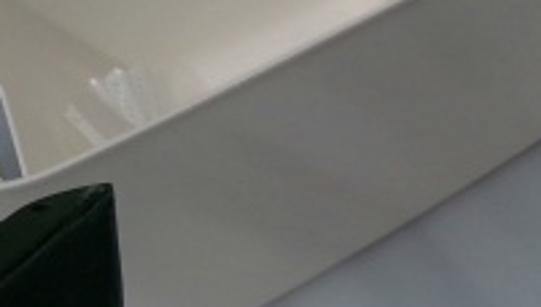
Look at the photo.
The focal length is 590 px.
<question>Which is further into the scene, the bin at column 289, row 90 or pixel column 154, row 98?</question>
<answer>In this photo, of the bin at column 289, row 90 and pixel column 154, row 98, the more distant one is pixel column 154, row 98.</answer>
<question>How far would I have to move to get from pixel column 493, row 12 to the bin at column 289, row 90 in a straight line?</question>
<answer>Measured point to point, pixel column 493, row 12 and the bin at column 289, row 90 are 7.5 cm apart.</answer>
<question>Out of pixel column 480, row 117 and pixel column 211, row 41, which one is the farther away?</question>
<answer>Checking pixel column 480, row 117 against pixel column 211, row 41, the farther from the camera turns out to be pixel column 211, row 41.</answer>
<question>Checking: how far is pixel column 267, row 192 from my camera right now?</question>
<answer>The depth of pixel column 267, row 192 is 20.1 cm.</answer>
<question>Find which of pixel column 493, row 12 and pixel column 92, row 1 lies farther from the camera.</question>
<answer>Between pixel column 493, row 12 and pixel column 92, row 1, the greater distance from the camera belongs to pixel column 92, row 1.</answer>
<question>How far off is pixel column 380, row 98 from whoever took this picture?</question>
<answer>From the lens, pixel column 380, row 98 is about 19.0 cm away.</answer>
